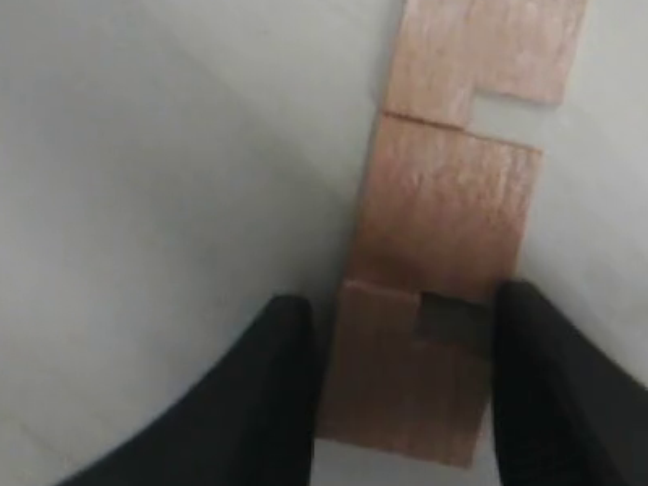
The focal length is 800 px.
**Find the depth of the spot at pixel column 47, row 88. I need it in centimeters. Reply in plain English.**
From where the picture was taken, the spot at pixel column 47, row 88 is about 12.3 centimeters away.

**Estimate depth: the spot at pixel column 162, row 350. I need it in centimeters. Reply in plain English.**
From where the picture was taken, the spot at pixel column 162, row 350 is about 13.0 centimeters away.

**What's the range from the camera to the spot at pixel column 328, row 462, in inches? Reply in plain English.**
From the viewpoint of this photo, the spot at pixel column 328, row 462 is 2.9 inches away.

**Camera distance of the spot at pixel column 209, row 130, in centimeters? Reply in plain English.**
From where the picture was taken, the spot at pixel column 209, row 130 is about 12.2 centimeters away.

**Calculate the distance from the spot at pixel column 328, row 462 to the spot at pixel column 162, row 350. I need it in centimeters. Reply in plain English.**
The spot at pixel column 328, row 462 and the spot at pixel column 162, row 350 are 6.2 centimeters apart.

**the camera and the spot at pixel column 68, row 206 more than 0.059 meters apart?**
Yes

